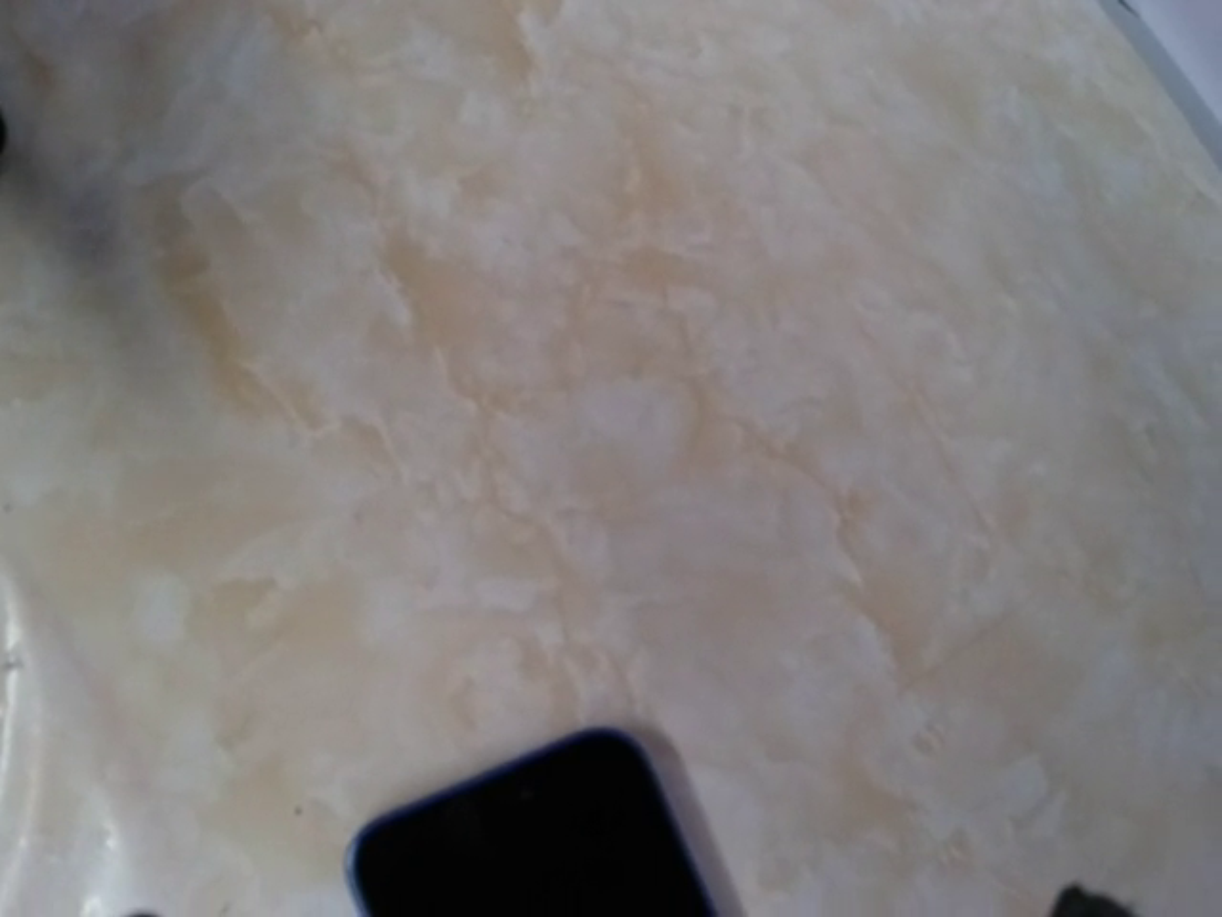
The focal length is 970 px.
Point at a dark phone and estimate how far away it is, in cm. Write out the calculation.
Location: (562, 831)
Edges: (375, 823), (673, 823)
Apparent size = 673 - 375 = 298 px
Real size ≈ 6.6 cm
Distance = focal length · real size / apparent size = 970 · 6.6 / 298 = 21.5 cm
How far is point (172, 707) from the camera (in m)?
0.206
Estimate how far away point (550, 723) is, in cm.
22.1
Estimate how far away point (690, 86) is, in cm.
27.4
